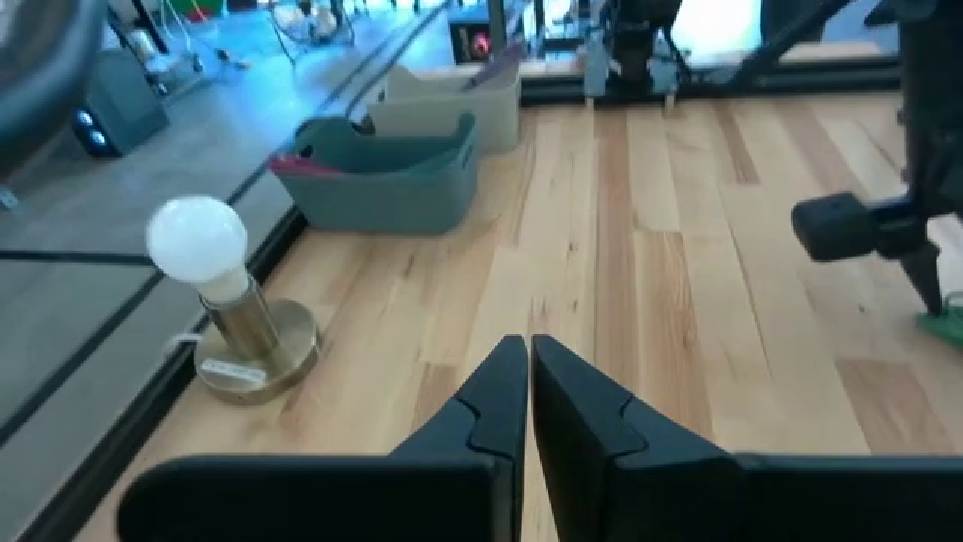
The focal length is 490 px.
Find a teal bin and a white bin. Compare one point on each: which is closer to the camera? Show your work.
Teal bin: at (402, 182), depth ≈ 46.6 cm
White bin: at (419, 107), depth ≈ 58.1 cm
Depths: 46.6 < 58.1
Closer to the camera: teal bin
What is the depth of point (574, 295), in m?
0.427
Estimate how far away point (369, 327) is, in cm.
43.2
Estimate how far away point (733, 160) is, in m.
0.551
